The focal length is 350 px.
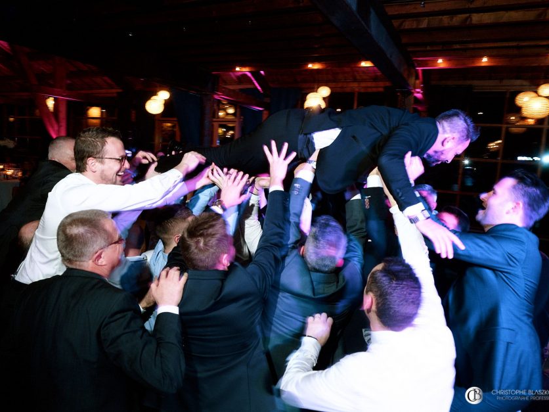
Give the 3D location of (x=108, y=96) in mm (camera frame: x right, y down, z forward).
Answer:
(-5595, -3678, 11781)

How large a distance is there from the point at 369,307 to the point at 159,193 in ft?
3.94

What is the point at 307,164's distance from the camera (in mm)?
2156

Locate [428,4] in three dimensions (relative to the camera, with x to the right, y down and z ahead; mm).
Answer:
(1560, -2037, 3619)

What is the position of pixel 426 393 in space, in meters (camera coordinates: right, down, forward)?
(0.54, 0.66, 1.26)

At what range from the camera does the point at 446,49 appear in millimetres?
4958

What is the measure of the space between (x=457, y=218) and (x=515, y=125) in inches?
264

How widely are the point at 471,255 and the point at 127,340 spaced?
1.47 meters

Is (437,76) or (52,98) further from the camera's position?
(52,98)

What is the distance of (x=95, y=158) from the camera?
6.37ft

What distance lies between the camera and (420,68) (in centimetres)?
564

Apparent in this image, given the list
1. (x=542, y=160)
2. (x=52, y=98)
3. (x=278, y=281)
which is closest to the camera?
(x=278, y=281)

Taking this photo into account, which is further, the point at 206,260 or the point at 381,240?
the point at 381,240

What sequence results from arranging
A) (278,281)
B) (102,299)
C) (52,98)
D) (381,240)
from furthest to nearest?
(52,98), (381,240), (278,281), (102,299)

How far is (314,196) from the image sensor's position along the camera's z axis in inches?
138

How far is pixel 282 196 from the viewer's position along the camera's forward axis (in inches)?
72.3

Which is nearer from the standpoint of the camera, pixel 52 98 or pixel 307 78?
pixel 307 78

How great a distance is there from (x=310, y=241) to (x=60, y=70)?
365 inches

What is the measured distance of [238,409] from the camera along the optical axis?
1.56m

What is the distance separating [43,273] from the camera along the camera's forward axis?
1876mm

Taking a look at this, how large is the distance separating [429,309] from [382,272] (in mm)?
242

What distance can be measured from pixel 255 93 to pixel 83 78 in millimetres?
6677

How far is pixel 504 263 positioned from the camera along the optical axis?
1.61 m
